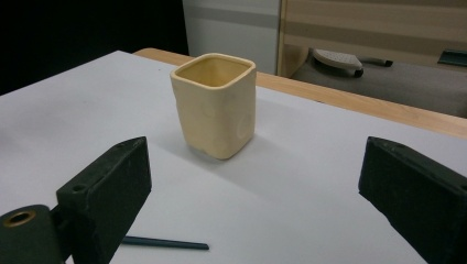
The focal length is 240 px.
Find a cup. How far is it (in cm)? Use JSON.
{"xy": [215, 79], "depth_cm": 33.0}
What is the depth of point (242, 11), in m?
1.445
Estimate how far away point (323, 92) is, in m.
0.465
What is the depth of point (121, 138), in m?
0.356
